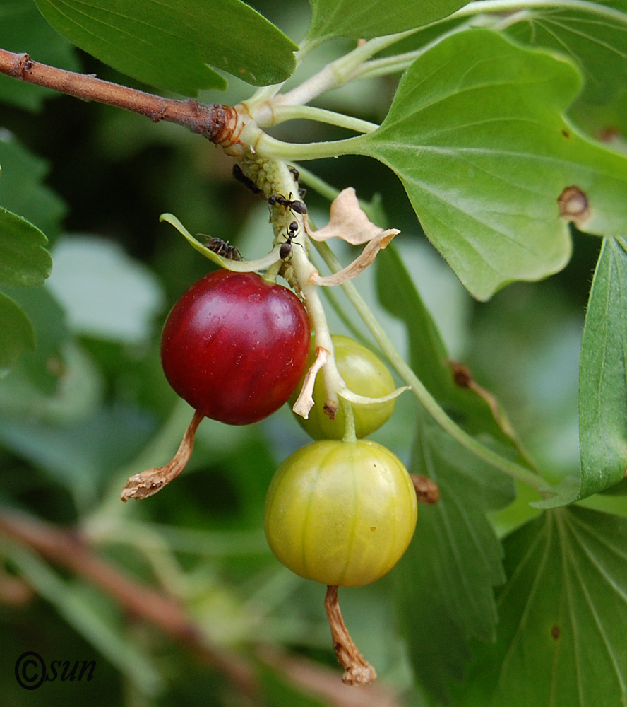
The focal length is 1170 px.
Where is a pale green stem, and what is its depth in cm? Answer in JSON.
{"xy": [421, 389], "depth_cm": 8.8}
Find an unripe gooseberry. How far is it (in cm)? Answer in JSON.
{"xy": [341, 512], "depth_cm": 7.9}
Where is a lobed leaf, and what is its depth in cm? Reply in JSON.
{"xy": [451, 560], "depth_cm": 9.8}
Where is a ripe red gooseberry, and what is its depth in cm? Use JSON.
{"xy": [236, 346], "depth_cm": 7.8}
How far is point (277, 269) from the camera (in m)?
0.083
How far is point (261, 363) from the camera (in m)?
0.078
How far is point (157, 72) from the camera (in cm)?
8.6
